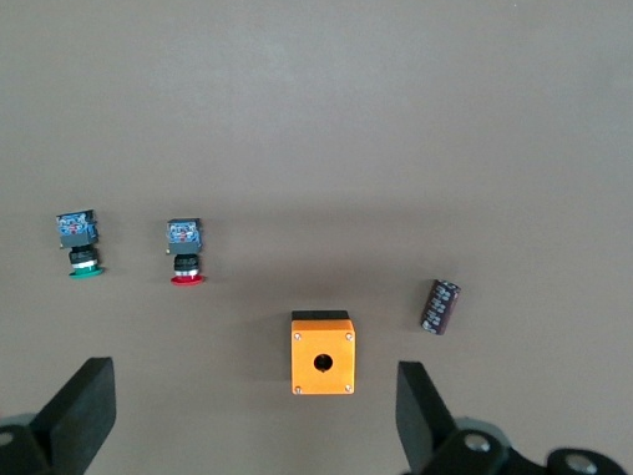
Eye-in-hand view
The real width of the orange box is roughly 7.2 centimetres.
